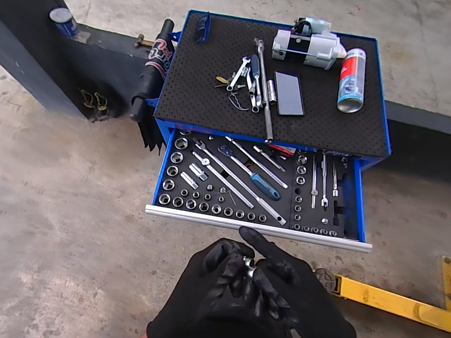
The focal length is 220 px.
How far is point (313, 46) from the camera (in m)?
0.664
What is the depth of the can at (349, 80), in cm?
68.9
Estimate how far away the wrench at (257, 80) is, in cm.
68.9
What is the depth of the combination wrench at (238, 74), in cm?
71.3
